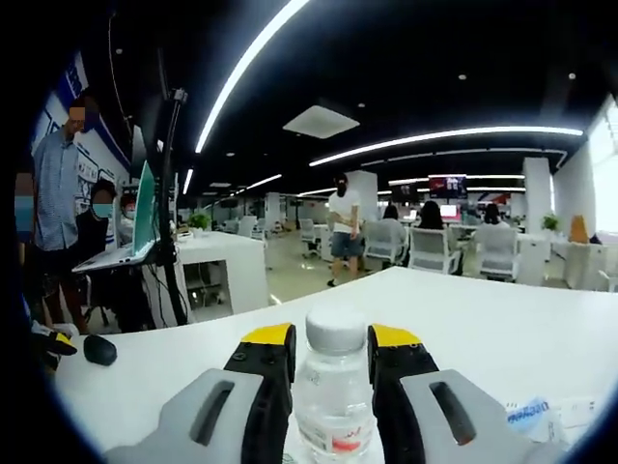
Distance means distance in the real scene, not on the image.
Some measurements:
(1) Compute the norm of the vector from the spot at pixel column 405, row 364 to the spot at pixel column 232, row 291.
Solution: Approx. 6.4 ft
(2) What distance is there between the spot at pixel column 214, row 287 and the spot at pixel column 233, row 154?
Solution: Approx. 11.2 ft
(3) What's the front-to-back distance from the spot at pixel column 306, row 276 to the spot at pixel column 233, row 154, relative to the camera?
Solution: Approx. 2.9 ft
(4) What's the range from the camera to the spot at pixel column 467, row 262?
Solution: Approx. 8.6 ft
(5) Estimate how far the spot at pixel column 489, row 268 lies from the spot at pixel column 467, row 262 in the physical scene.
Solution: Approx. 2.6 ft
